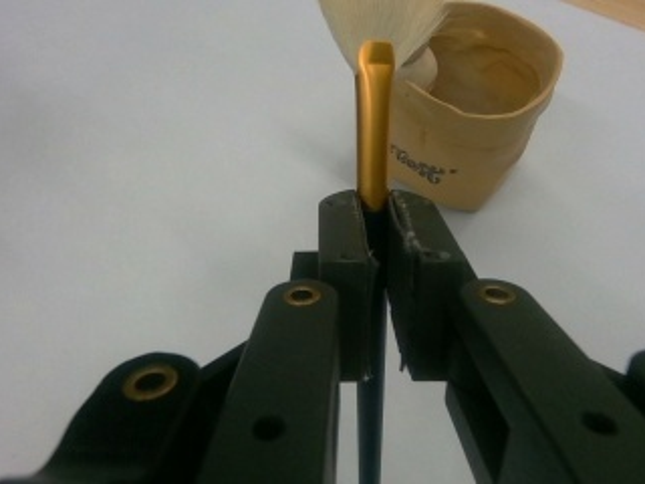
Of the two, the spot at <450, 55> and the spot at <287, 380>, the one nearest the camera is the spot at <287, 380>.
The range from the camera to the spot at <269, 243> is 25 cm.
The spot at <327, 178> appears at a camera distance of 26 cm.
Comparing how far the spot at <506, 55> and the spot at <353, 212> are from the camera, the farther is the spot at <506, 55>.
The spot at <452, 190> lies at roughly 22 cm from the camera.
